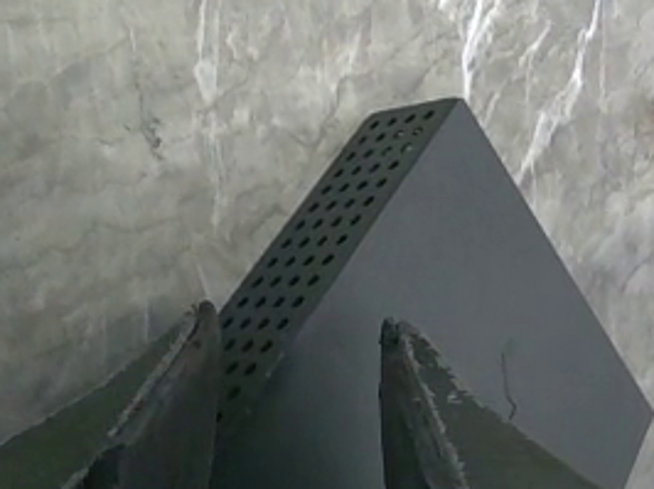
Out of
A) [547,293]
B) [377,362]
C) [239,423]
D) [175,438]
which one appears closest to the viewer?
[175,438]

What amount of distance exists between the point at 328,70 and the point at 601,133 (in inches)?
4.15

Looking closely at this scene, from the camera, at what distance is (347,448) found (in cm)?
16.8

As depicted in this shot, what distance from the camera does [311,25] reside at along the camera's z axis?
196 mm

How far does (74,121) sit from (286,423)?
0.061 m

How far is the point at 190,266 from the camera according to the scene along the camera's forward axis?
0.568 ft

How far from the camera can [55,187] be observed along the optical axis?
15.6cm

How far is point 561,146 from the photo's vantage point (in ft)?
0.841

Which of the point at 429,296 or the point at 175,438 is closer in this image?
the point at 175,438

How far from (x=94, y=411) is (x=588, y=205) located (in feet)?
0.622

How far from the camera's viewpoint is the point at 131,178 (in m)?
0.166

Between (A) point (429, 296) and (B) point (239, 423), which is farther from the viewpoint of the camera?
(A) point (429, 296)

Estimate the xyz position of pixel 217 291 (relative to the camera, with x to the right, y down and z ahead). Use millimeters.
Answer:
(-20, 8, 177)

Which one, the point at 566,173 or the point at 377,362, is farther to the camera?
the point at 566,173

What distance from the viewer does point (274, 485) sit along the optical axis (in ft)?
0.512

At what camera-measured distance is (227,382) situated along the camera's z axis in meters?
0.162

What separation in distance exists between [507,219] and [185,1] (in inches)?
3.18

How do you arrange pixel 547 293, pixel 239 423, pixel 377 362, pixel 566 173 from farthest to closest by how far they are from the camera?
1. pixel 566 173
2. pixel 547 293
3. pixel 377 362
4. pixel 239 423

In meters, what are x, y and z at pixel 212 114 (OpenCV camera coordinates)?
(-0.021, -0.024, 0.178)

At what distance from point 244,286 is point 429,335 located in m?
0.037

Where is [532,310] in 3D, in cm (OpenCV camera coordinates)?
(4.5, 1.4, 20.9)

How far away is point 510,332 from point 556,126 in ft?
0.246

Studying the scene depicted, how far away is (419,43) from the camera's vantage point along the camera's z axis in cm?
21.9
